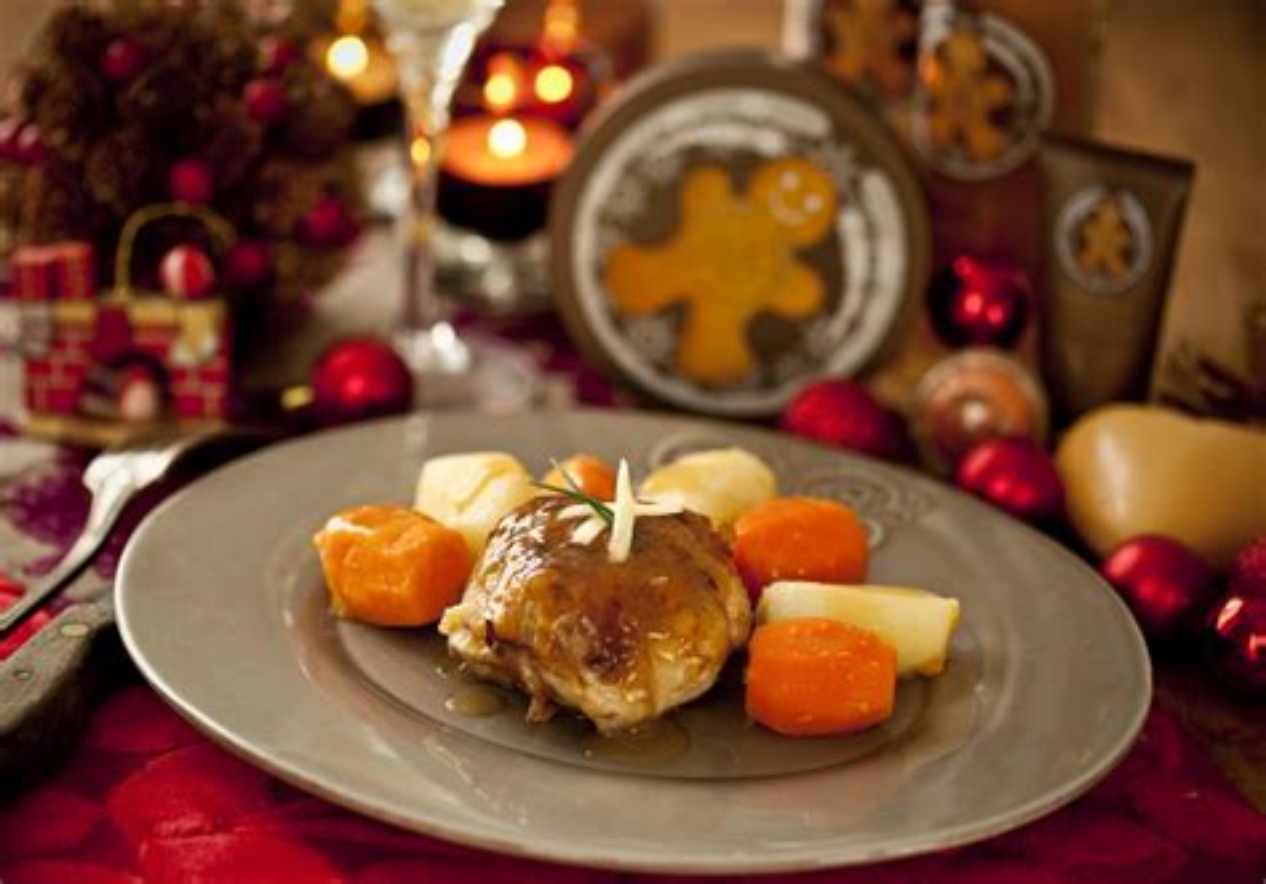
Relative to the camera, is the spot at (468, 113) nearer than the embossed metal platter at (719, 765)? no
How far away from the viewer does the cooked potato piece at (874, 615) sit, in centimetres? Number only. 74.6
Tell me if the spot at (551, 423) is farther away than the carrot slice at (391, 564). yes
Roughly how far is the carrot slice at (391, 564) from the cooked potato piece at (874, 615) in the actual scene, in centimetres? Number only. 13.4
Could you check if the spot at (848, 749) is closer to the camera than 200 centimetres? yes
